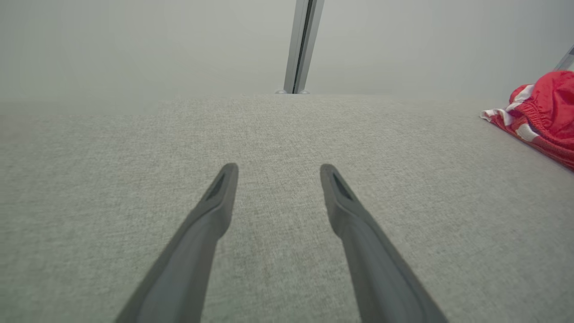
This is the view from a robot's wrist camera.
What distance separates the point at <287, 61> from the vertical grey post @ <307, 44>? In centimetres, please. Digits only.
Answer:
6.4
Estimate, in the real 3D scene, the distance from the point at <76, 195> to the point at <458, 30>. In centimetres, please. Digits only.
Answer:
91.2
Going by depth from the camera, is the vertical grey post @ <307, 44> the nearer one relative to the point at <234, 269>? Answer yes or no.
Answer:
no
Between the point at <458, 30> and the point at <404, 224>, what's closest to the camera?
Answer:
point at <404, 224>
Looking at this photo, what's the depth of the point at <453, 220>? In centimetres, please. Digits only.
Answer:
15.7
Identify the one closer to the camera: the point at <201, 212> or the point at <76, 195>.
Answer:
point at <201, 212>
